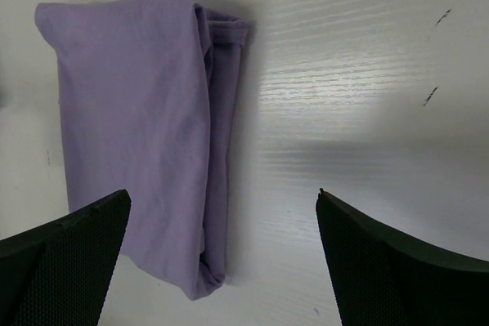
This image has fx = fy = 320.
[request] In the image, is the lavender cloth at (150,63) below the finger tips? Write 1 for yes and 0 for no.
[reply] 0
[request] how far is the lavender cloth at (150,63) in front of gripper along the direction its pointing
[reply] 4.0 in
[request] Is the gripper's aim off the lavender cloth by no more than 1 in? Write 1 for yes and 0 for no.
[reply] 0
